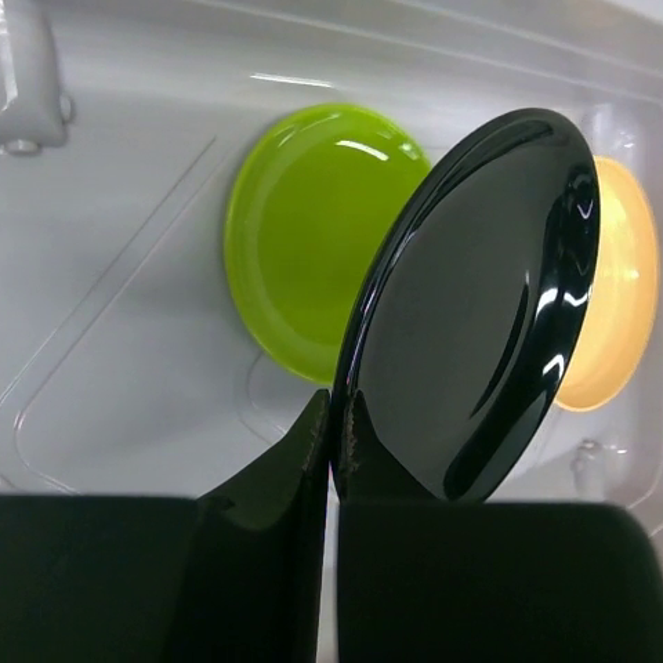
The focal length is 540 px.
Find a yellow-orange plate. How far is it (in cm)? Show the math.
Position in the image: (616, 296)
Edges: (597, 408), (635, 179)
Size in pixels = √((635 - 597)² + (408 - 179)²) = 232 px
True size ≈ 19.2 cm
Depth = focal length · true size / size in pixels = 540 · 19.2 / 232 = 44.7 cm
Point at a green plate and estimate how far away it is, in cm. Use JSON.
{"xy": [299, 223], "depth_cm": 27.7}
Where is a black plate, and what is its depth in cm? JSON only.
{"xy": [478, 311], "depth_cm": 18.9}
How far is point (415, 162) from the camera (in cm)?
31.3
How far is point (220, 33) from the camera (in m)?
0.236
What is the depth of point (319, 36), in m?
0.253
